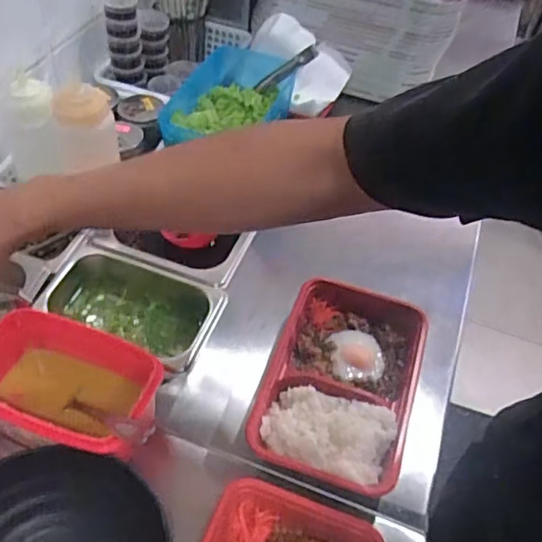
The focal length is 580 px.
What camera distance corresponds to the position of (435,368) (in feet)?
2.084

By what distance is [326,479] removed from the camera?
516 mm

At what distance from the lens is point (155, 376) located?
51.0 cm

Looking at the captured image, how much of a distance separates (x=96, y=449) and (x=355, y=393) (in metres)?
0.244

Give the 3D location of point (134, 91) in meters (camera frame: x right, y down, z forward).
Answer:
(-0.196, -0.257, 0.824)

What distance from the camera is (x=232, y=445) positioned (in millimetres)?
565

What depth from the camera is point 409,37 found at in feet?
2.826

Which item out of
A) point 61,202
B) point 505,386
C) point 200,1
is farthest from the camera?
point 505,386

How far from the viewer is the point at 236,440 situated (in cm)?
57.1

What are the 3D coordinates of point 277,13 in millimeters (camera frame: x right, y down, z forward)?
(10, -391, 876)

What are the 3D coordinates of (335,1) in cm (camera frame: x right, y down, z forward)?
(9.7, -40.4, 86.4)

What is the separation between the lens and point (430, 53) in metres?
0.884

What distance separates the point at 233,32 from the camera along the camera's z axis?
3.208ft

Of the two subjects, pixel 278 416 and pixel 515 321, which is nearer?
pixel 278 416

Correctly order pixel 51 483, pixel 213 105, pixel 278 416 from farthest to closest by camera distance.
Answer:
pixel 213 105, pixel 278 416, pixel 51 483

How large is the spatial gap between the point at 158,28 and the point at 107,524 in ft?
2.238

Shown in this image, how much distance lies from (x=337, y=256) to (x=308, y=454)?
0.928ft

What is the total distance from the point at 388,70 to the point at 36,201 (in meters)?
0.648

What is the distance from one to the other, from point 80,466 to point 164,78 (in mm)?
606

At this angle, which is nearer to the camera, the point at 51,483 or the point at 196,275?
the point at 51,483

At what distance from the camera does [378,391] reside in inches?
22.86

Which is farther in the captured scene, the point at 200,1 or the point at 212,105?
the point at 200,1

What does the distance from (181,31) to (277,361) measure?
0.571m
